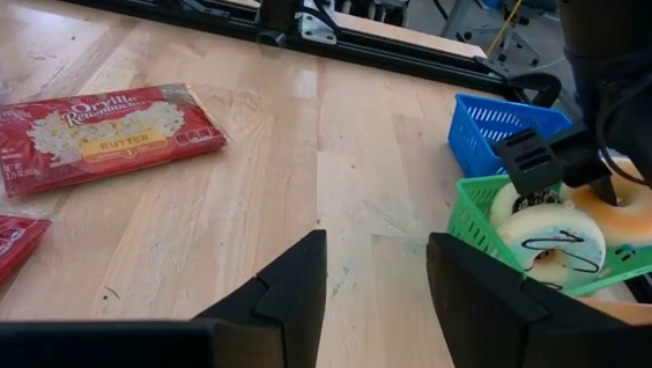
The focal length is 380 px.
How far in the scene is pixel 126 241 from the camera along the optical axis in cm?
26.5

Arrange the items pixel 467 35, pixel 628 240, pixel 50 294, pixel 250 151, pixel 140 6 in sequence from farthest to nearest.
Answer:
pixel 467 35 > pixel 140 6 > pixel 250 151 > pixel 628 240 > pixel 50 294

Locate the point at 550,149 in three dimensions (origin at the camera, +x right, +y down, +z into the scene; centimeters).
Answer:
(16.6, -2.5, 26.8)

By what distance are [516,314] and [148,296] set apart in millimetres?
237

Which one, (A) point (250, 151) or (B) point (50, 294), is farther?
(A) point (250, 151)

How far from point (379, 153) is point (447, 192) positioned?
0.082m

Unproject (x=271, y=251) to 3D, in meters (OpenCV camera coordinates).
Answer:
(-0.041, 0.051, 0.284)

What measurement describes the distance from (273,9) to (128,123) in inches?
10.48

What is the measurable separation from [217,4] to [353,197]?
37.3cm

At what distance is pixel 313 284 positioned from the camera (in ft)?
0.265

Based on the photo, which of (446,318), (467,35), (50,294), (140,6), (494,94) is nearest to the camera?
(446,318)

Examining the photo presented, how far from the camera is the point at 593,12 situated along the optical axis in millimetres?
202

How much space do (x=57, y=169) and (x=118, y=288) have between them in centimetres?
10.6

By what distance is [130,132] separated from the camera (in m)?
0.314

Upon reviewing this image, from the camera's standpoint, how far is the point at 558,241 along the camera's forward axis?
0.837ft

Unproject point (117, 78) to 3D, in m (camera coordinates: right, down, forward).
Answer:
(-0.216, -0.110, 0.393)

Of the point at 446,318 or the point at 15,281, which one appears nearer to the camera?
the point at 446,318

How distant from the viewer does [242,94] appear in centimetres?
42.1

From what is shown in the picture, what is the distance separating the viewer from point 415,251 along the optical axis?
12.40 inches

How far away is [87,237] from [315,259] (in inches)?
9.41

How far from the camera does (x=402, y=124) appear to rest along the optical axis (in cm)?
45.2

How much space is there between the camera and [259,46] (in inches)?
19.99

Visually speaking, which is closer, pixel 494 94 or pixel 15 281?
pixel 15 281
